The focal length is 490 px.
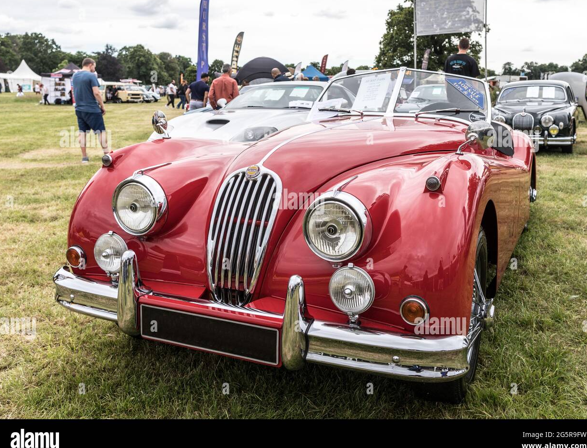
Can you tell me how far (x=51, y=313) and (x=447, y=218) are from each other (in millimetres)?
2707

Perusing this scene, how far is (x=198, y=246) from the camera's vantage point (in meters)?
2.43

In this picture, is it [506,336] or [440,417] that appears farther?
[506,336]

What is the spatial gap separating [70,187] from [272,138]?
531 cm

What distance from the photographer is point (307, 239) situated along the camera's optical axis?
2.04 m

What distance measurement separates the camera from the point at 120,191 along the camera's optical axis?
2.51m

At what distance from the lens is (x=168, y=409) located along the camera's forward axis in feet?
7.72

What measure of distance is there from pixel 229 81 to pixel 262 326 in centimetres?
893

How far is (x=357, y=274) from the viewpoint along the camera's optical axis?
1.96 meters

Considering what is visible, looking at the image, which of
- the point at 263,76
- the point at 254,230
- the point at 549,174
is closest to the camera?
the point at 254,230

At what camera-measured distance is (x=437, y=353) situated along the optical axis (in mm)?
1831

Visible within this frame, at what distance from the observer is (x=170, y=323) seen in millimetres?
2189

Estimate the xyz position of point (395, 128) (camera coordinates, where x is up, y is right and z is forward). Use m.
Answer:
(0.58, 0.63, 2.98)

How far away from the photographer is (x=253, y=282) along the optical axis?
2.28m

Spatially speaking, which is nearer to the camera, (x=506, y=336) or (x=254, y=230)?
(x=254, y=230)

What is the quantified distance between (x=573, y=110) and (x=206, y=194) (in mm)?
10326

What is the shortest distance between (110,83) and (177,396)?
149ft

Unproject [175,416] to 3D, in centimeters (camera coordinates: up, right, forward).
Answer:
(-91, -56, 231)

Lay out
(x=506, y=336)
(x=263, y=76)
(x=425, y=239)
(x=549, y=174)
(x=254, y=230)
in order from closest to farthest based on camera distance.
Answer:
(x=425, y=239)
(x=254, y=230)
(x=506, y=336)
(x=549, y=174)
(x=263, y=76)

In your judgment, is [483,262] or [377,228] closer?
[377,228]

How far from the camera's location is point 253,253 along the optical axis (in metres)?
2.30

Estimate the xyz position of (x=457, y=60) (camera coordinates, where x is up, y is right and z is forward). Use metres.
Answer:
(2.37, 2.37, 7.04)

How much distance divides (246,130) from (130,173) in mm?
3720
